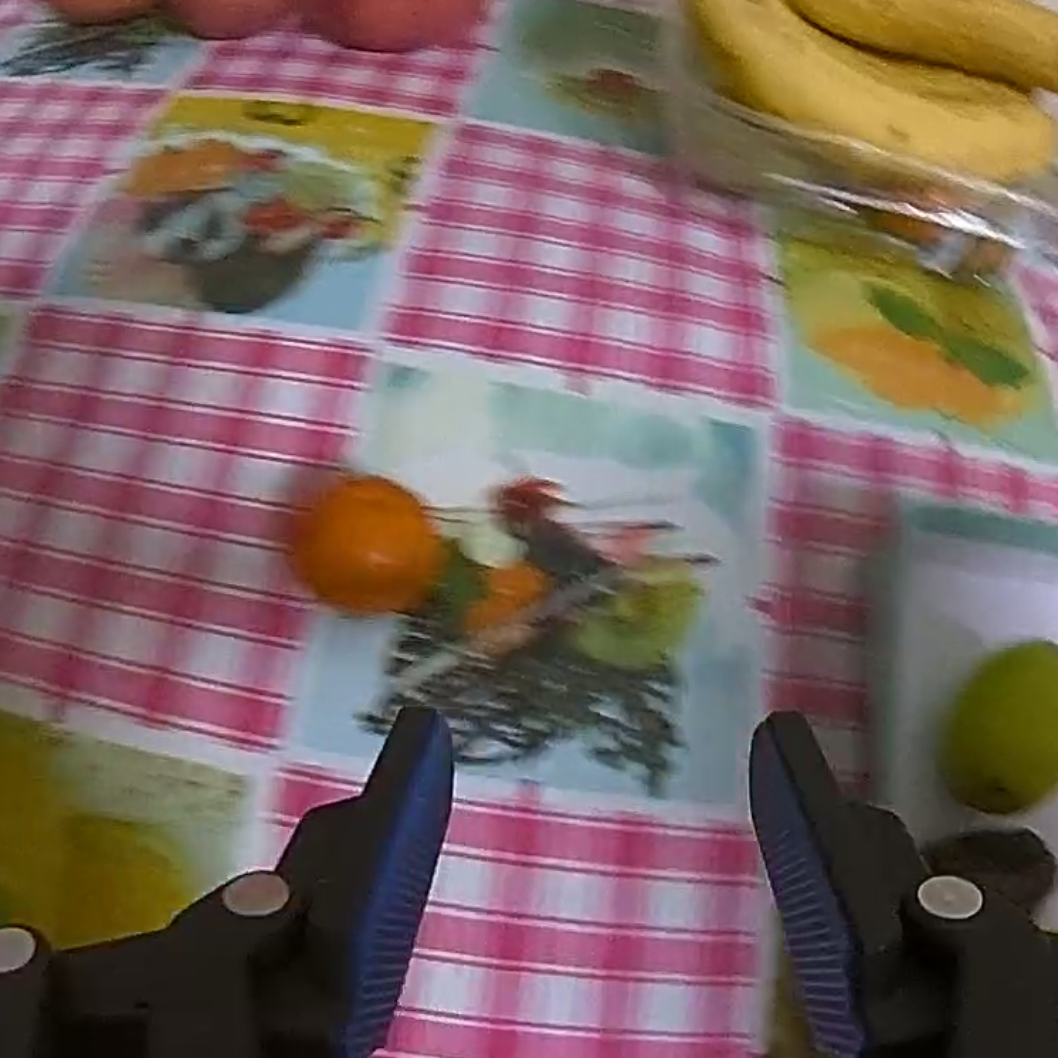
(1) If I'm looking into the lens and want the green fruit seen at x=1014, y=728 moved next to the small orange seen at x=368, y=549, do I move it to my right or left?
Solution: right
(2) If the small orange seen at x=368, y=549 had to be moved to sit on the centre marker, should it go right or left?
Solution: right
(3) If this photo were flipped upside down, would the green fruit seen at x=1014, y=728 appear below the small orange seen at x=368, y=549?
Solution: no
